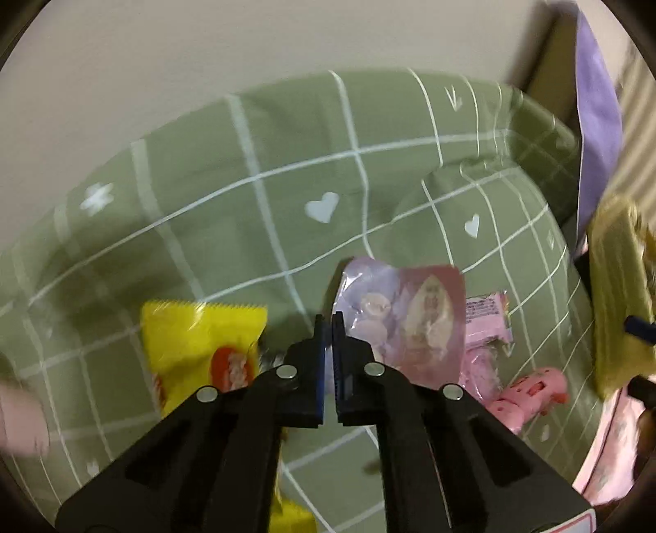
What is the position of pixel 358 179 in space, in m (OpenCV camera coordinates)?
(0.015, -0.040, 0.115)

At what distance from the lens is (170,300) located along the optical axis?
112mm

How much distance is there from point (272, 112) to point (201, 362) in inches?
4.53

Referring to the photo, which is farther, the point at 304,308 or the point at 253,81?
the point at 304,308

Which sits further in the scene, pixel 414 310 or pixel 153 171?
pixel 414 310

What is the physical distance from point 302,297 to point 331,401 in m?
0.06

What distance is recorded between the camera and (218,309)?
116mm

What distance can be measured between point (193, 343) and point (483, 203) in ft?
0.63

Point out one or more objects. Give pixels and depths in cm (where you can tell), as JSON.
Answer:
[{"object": "green checked cloth", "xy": [287, 197], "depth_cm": 10.9}, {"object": "lilac transparent wrapper", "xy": [402, 320]}, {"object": "yellow snack packet", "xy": [201, 349], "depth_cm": 10.2}, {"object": "pink cup", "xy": [21, 418]}]

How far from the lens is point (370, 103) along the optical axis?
10.2 cm

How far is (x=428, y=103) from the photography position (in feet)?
0.36

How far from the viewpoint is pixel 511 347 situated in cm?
14.3

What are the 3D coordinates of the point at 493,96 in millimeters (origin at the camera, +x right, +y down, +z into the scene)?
(130, -129, 131)

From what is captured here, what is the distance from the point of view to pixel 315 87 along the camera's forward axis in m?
0.09

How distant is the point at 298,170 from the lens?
0.10m

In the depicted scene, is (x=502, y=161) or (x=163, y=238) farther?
(x=502, y=161)

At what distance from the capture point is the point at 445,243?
0.461ft

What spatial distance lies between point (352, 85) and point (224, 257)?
0.10m
